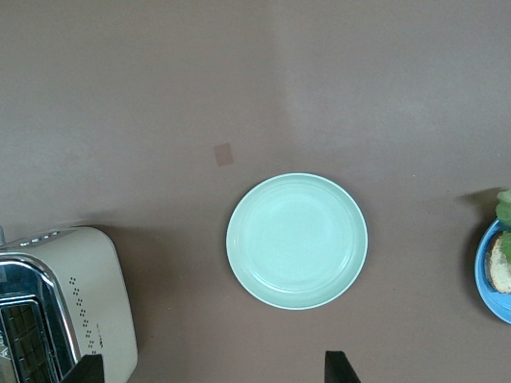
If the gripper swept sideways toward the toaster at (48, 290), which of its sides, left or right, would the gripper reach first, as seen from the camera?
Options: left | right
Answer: right
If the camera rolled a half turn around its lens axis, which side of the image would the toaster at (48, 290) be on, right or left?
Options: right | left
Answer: right
